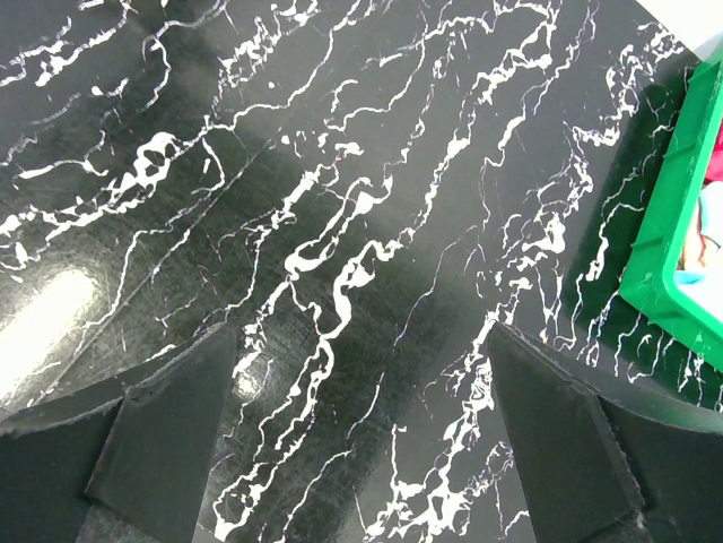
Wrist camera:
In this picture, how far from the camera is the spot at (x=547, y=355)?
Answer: Around 0.112 m
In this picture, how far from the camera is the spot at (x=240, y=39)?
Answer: Around 0.358 m
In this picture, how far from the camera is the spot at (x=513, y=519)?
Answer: Around 0.345 m
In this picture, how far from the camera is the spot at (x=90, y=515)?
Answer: Around 0.073 m
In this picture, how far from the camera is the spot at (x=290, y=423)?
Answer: Around 0.309 m
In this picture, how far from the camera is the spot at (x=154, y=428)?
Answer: Around 0.093 m
